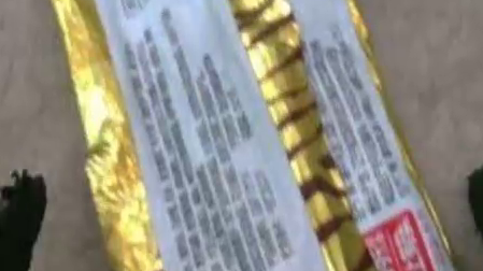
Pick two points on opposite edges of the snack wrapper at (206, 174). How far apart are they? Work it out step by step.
Physical size ≈ 7.1 cm
Opposite edges: (99, 218), (381, 103)
Size in the image = √((381 - 99)² + (218 - 103)²) = 305 px
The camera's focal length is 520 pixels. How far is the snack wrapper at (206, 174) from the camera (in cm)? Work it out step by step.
Distance = focal length × physical size / size in the image = 520 × 7.1 / 305 = 12.1 cm
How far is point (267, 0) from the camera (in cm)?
12.7
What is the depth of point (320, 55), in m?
0.12
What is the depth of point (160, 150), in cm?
12.6
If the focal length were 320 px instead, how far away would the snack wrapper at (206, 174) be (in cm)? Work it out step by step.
Distance = focal length × physical size / size in the image = 320 × 7.1 / 305 = 7.4 cm
